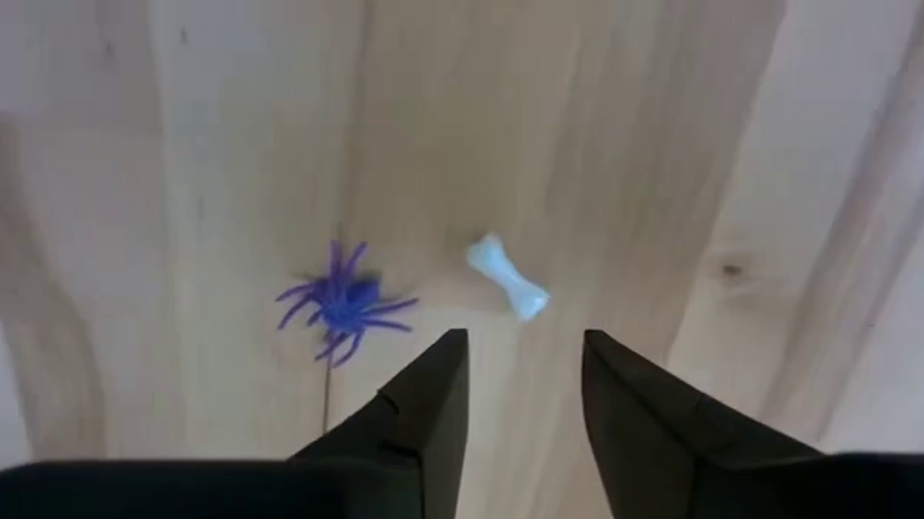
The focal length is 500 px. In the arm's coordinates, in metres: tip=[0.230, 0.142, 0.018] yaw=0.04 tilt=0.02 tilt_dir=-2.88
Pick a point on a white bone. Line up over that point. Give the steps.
White bone: pixel (508, 278)
Where the gripper would land: (529, 312)
Error right in the picture ≈ -0.006 m
Error up in the picture ≈ 0.010 m
Picture right, in the arm's axes = (cos(yaw), sin(yaw)) = (cos(0.04), sin(0.04)) = (0.999, 0.040)
Picture up, in the arm's axes = (-sin(yaw), cos(yaw)) = (-0.040, 0.999)
Move = error right × picture right + error up × picture up = -0.006 × (0.999, 0.040) + 0.010 × (-0.040, 0.999) = (-0.006, 0.010) m
Goal = tip + move = (0.230, 0.142) + (-0.006, 0.010) = (0.224, 0.152) m
Length of the move = √((-0.006)² + 0.010²) = 0.012 m
Lined up already (within 0.02 m)? 0.012 < 0.02, so yes
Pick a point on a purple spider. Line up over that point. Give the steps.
Purple spider: pixel (341, 303)
Where the gripper would land: (529, 312)
Error right in the picture ≈ -0.049 m
Error up in the picture ≈ 0.003 m
Picture right, in the arm's axes = (cos(yaw), sin(yaw)) = (cos(0.04), sin(0.04)) = (0.999, 0.040)
Picture up, in the arm's axes = (-sin(yaw), cos(yaw)) = (-0.040, 0.999)
Move = error right × picture right + error up × picture up = -0.049 × (0.999, 0.040) + 0.003 × (-0.040, 0.999) = (-0.049, 0.001) m
Goal = tip + move = (0.230, 0.142) + (-0.049, 0.001) = (0.181, 0.143) m
Length of the move = √((-0.049)² + 0.001²) = 0.049 m
Lined up already (within 0.02 m)? 0.049 ≥ 0.02, so no
